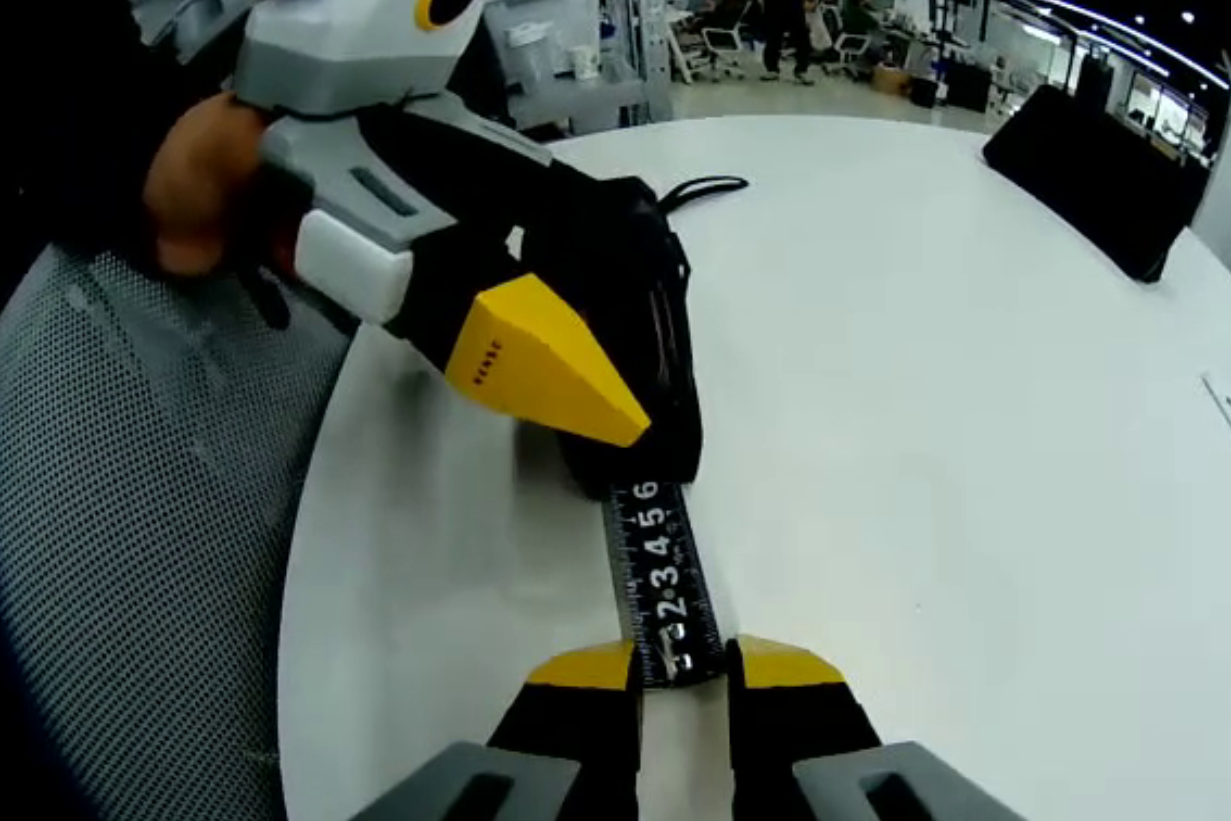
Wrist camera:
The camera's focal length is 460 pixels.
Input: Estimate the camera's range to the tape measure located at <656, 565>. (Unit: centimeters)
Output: 12.6 centimeters
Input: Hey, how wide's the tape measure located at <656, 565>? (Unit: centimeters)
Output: 2.4 centimeters
